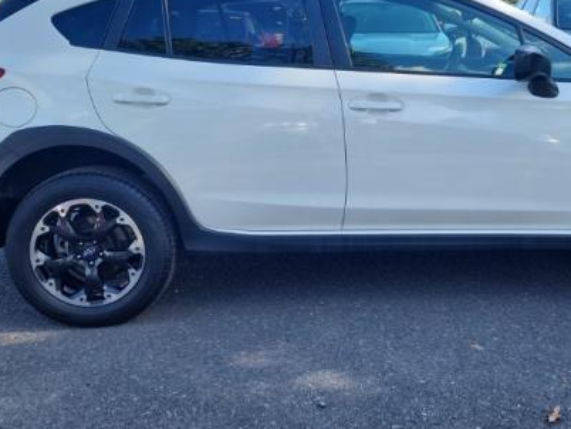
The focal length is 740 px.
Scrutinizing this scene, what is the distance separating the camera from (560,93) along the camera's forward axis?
339 cm

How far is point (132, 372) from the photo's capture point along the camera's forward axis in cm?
332

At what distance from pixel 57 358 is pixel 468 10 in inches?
98.7

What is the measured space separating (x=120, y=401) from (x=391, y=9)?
84.7 inches

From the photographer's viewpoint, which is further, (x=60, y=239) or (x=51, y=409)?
(x=60, y=239)

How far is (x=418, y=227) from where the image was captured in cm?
362

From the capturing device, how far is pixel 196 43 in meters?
3.60

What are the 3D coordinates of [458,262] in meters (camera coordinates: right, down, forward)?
(1.05, 0.29, 4.44)

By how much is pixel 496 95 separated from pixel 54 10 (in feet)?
7.17

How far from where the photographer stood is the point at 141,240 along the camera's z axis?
3649 millimetres

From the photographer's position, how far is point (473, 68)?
3490 millimetres

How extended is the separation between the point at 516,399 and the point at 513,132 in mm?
1242

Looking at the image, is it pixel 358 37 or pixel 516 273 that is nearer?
pixel 358 37

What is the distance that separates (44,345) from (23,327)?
280 mm

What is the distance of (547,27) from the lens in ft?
11.5

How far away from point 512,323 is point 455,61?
1.31 metres

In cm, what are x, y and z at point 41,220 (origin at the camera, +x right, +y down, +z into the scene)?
(-112, 2, 364)

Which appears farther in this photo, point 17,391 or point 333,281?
point 333,281

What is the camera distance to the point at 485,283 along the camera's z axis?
409 cm

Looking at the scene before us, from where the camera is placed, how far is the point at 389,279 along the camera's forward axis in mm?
4219

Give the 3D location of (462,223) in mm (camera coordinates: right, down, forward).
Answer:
(872, 47, 3589)
